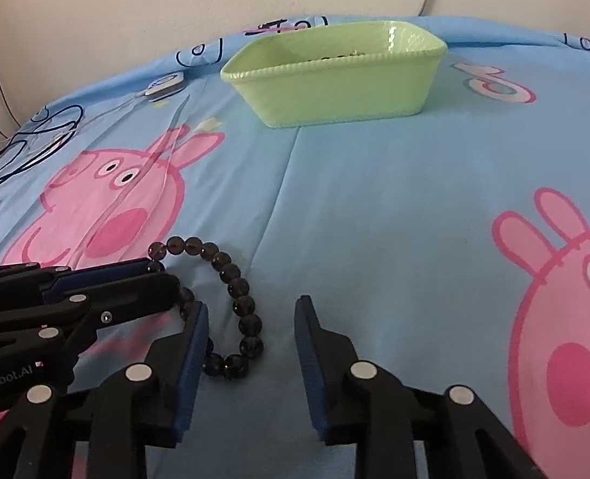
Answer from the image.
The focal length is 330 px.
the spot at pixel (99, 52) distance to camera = 460 mm.
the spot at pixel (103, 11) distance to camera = 399 mm.
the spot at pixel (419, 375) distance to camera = 105 mm.
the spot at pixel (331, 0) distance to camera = 372 mm.
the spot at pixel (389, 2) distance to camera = 359 mm.
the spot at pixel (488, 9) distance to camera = 325 mm.
